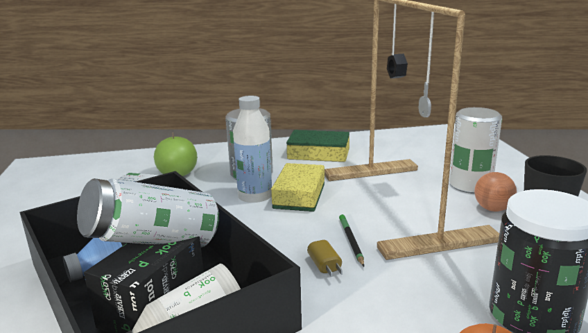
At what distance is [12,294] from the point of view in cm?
59.0

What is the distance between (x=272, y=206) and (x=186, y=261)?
0.24 m

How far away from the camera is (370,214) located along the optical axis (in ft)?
2.44

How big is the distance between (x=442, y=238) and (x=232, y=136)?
36.9 centimetres

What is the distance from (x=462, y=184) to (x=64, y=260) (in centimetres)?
57.0

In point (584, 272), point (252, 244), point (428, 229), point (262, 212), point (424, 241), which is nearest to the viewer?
point (584, 272)

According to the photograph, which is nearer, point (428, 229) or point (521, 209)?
point (521, 209)

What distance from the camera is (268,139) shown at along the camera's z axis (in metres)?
0.77

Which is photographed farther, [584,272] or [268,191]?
[268,191]

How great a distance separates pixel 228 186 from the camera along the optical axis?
2.773 ft

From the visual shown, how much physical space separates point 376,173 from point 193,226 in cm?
40.7

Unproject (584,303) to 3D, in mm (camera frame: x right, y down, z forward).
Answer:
(273, 129, 482)

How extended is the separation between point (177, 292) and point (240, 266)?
0.13 m

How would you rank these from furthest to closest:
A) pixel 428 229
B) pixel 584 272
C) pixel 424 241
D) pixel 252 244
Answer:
pixel 428 229 > pixel 424 241 > pixel 252 244 > pixel 584 272

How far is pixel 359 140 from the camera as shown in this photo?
1.03 m

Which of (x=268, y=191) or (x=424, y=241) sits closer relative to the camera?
(x=424, y=241)

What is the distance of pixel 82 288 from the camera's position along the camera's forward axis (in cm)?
59.2

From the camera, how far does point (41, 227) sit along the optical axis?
0.63 m

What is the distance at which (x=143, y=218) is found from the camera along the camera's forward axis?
510mm

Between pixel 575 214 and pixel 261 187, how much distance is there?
440 mm

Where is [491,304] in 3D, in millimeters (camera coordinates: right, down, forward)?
(204, 142, 530)

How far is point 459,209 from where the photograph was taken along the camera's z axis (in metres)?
0.75

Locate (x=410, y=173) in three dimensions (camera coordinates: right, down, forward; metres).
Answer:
(0.198, 0.012, 0.875)
